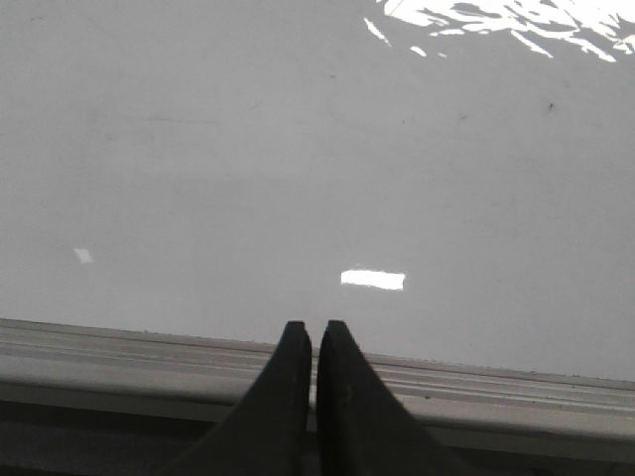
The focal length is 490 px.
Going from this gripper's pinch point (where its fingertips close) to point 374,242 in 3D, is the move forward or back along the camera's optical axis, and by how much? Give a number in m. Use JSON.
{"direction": "forward", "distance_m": 0.055}

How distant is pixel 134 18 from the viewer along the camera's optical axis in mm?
173

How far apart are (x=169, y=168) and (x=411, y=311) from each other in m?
0.098

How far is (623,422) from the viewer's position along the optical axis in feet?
0.543

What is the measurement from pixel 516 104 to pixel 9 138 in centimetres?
17.7

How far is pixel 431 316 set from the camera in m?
0.170

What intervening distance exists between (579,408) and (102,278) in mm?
169

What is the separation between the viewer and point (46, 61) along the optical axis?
0.565 ft

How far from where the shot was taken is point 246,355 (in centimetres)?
16.9

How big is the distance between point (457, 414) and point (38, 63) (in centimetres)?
18.7

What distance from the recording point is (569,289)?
0.170 m

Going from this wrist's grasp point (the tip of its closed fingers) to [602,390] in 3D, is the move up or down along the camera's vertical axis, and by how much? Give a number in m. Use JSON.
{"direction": "down", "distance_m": 0.026}

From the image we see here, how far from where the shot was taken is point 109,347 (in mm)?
169

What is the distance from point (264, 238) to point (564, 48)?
0.125 metres

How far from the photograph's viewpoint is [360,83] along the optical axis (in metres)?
0.174

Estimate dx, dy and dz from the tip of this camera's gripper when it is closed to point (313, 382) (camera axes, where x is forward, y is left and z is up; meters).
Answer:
(0.009, 0.001, -0.009)

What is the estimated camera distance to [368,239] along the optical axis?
6.74 inches

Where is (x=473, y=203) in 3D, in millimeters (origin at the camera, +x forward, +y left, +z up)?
(171, -54, 5)

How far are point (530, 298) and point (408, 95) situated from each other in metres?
0.082

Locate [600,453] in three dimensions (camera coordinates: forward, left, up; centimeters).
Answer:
(16.5, -9.5, -7.9)

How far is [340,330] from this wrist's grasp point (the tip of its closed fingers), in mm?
15

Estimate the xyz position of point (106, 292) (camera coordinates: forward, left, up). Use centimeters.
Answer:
(17.0, 7.3, -2.5)
